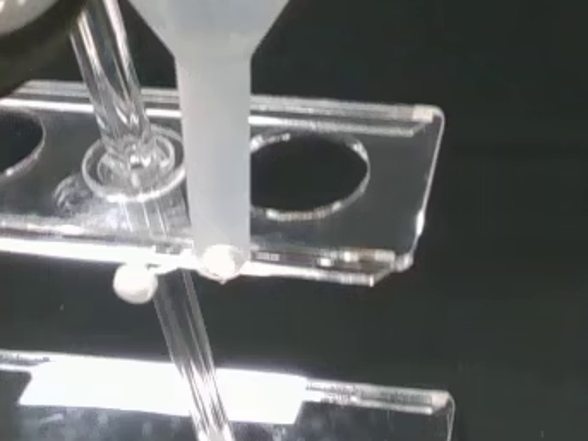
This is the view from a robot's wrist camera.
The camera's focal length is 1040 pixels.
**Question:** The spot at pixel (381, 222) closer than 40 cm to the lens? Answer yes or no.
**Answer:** yes

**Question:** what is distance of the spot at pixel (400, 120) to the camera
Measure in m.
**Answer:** 0.350 m

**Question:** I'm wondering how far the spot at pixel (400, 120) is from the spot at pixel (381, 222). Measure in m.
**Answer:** 0.051 m

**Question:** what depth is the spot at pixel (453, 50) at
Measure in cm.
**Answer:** 68.2 cm

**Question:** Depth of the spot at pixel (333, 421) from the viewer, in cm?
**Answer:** 47.8 cm

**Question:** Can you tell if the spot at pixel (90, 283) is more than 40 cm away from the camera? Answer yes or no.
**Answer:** yes

